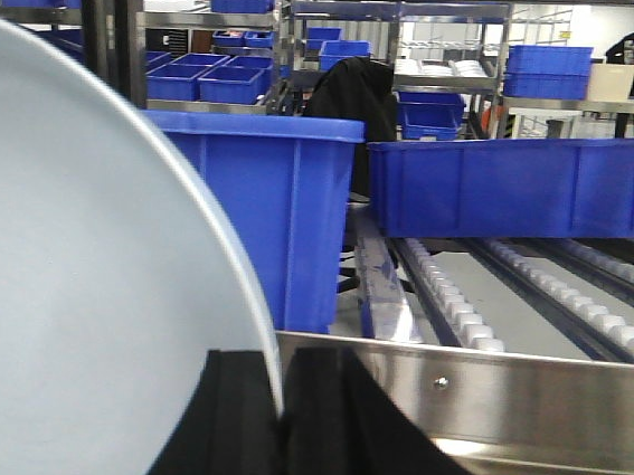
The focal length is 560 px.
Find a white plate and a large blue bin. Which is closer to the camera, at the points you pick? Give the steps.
White plate: at (86, 271), depth ≈ 14.7 cm
Large blue bin: at (560, 188), depth ≈ 93.5 cm
Depths: 14.7 < 93.5
Closer to the camera: white plate
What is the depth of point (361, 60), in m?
2.14
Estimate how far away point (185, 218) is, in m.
0.13
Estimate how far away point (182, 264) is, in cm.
13.5
